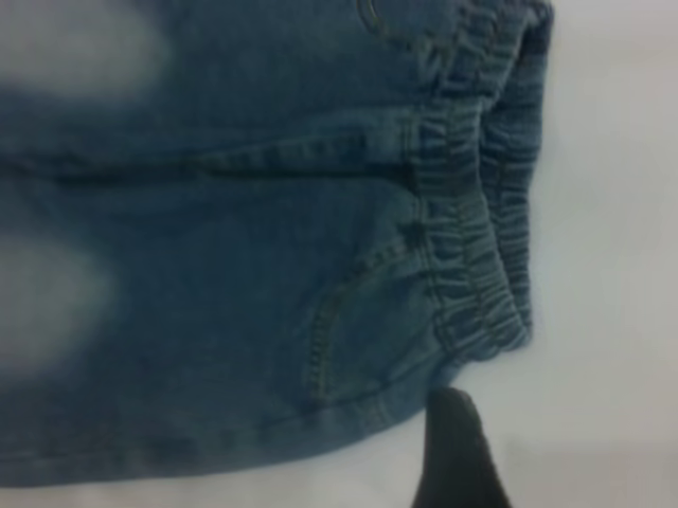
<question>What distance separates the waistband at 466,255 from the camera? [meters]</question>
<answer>approx. 0.357 meters</answer>
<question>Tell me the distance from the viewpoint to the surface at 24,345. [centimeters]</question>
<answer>approx. 40.7 centimeters</answer>
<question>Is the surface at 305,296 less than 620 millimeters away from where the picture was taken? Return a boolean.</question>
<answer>true</answer>
